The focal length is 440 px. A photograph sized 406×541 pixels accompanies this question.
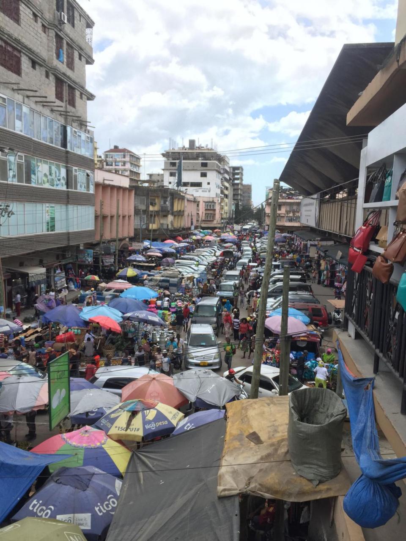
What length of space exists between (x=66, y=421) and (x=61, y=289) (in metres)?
14.6

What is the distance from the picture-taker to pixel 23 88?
2270 cm

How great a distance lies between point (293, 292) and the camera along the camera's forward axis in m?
24.4

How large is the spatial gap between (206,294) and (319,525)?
2130 centimetres

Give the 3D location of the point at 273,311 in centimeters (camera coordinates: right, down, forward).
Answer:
(303, 176, 1884)

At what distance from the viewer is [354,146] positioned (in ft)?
61.6

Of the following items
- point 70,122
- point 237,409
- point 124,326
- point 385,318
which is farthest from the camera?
point 70,122

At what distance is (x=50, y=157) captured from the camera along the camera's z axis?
2508cm

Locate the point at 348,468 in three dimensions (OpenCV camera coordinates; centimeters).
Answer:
(204, 277, 618)

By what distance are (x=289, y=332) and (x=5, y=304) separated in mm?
13633

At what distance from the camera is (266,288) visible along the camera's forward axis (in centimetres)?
1073

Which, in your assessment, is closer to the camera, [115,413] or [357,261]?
[357,261]

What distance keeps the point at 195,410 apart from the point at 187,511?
252 inches

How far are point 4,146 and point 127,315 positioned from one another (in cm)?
1015

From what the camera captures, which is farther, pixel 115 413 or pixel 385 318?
pixel 115 413

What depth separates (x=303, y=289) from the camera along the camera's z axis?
26031 mm

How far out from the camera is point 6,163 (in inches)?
802

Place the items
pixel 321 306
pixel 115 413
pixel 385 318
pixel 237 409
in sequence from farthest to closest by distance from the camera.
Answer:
pixel 321 306 → pixel 115 413 → pixel 237 409 → pixel 385 318

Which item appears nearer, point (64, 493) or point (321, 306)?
point (64, 493)

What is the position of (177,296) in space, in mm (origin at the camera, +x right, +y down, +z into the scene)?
(-1384, 1431, 24250)

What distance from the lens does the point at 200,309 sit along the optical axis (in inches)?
847

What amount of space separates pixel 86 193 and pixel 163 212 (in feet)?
73.7

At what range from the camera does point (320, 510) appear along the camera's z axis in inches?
236
